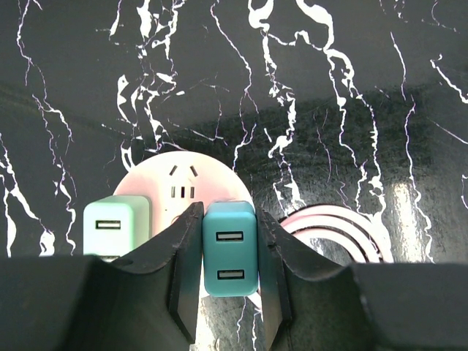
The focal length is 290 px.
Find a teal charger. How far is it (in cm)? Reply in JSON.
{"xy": [229, 222], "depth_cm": 11.8}
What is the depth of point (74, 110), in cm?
21.4
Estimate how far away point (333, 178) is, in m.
0.221
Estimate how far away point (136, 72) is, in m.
0.215
